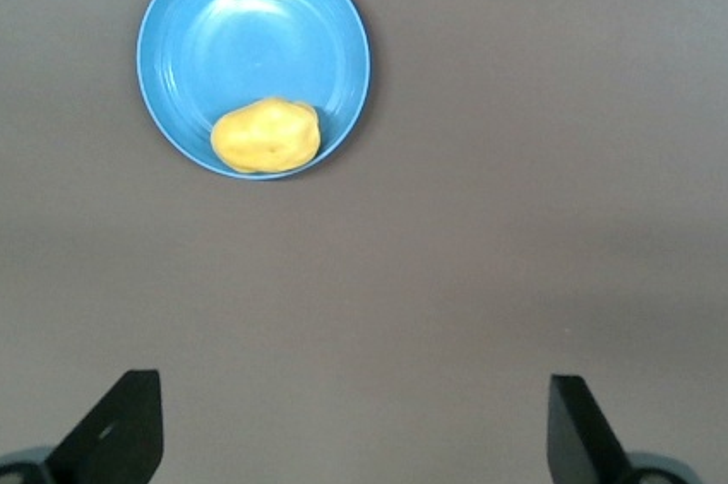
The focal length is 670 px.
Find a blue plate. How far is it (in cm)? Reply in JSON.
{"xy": [250, 24], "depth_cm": 57.9}
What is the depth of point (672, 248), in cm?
60.9
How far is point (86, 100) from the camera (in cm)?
59.2
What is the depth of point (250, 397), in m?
0.631
